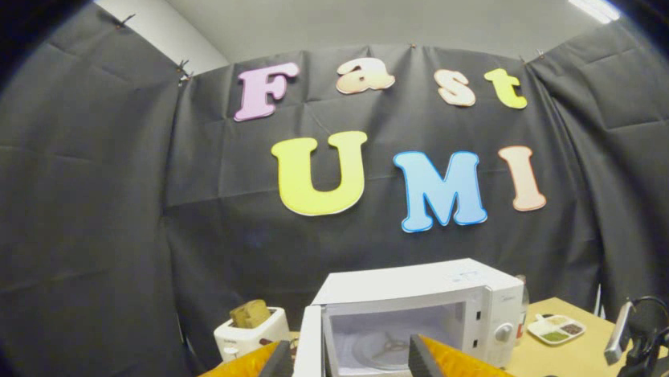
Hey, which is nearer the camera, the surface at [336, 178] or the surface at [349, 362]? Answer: The surface at [349, 362].
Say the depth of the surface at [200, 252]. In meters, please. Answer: Estimated at 0.829 meters.
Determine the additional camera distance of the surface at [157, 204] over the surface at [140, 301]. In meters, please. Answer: 0.197 meters behind.
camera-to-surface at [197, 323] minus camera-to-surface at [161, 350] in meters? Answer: by 0.170 meters
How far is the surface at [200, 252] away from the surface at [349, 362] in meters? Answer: About 0.670 meters apart.
